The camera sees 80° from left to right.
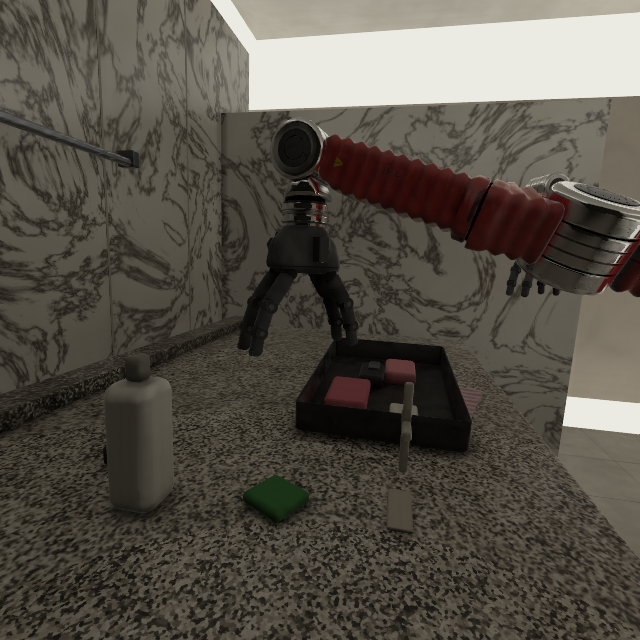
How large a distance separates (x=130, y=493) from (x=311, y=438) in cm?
34.2

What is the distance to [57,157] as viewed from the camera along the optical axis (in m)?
1.044

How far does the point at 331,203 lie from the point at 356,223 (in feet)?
0.527

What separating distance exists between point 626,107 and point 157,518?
169.63 inches

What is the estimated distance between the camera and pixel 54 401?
0.832 m

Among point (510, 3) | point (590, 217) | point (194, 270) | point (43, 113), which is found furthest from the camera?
point (510, 3)

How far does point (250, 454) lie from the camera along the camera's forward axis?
684 mm

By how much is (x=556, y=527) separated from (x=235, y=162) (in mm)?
1964

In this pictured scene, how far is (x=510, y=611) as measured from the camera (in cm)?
39.4

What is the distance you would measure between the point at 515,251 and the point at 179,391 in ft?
2.788

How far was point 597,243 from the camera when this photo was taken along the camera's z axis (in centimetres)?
36.6

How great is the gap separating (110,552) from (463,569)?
0.416 meters

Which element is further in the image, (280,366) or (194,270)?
(194,270)

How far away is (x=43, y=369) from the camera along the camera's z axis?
104.7 centimetres

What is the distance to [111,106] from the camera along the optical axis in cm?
122.1

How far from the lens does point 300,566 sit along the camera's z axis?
441mm

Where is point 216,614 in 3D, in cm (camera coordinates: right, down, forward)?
(-10.3, 29.2, 37.8)

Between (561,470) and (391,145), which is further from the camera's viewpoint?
(391,145)

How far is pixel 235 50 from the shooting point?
204.9 cm

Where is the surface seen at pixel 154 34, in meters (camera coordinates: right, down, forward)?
(-0.608, -1.049, 1.400)

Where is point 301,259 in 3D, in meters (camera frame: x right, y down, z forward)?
(-0.023, -0.074, 0.465)

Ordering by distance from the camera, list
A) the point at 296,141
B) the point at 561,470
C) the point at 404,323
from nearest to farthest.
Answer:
the point at 296,141 < the point at 561,470 < the point at 404,323

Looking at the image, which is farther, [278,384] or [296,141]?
[278,384]
